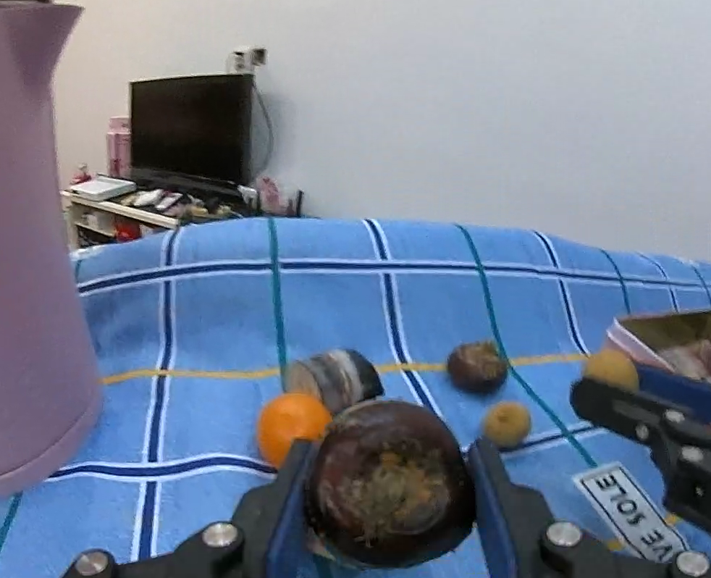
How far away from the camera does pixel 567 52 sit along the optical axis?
1.089 metres

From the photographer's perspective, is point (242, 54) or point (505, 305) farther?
point (242, 54)

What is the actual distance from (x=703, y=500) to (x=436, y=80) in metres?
1.454

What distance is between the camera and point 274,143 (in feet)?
5.545

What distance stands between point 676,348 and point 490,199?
1089mm

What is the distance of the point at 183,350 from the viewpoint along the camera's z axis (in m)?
0.274

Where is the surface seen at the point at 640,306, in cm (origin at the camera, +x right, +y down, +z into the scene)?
(27.2, 1.0, 36.2)

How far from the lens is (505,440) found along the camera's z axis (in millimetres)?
218

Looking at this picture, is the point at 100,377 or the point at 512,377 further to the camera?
the point at 512,377

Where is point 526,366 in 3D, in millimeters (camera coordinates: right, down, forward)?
(123, 54, 300)

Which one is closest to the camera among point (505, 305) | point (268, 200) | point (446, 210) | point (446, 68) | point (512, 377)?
point (512, 377)

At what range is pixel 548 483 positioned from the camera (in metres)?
0.199

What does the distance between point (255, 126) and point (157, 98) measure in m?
0.529

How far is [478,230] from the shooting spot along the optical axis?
1.209 feet

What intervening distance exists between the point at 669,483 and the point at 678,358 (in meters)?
0.317

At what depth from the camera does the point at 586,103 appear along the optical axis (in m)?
1.114

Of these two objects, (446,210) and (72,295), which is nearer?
(72,295)

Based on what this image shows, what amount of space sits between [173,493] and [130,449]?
3.9 centimetres

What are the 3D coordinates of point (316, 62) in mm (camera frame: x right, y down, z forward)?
(-157, -845, 1495)

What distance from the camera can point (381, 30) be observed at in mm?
1343

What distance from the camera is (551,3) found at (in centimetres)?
105.3

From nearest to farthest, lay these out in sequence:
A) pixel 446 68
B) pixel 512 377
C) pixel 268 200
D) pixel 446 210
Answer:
pixel 512 377, pixel 446 68, pixel 446 210, pixel 268 200

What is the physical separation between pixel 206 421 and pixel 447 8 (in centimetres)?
145.2
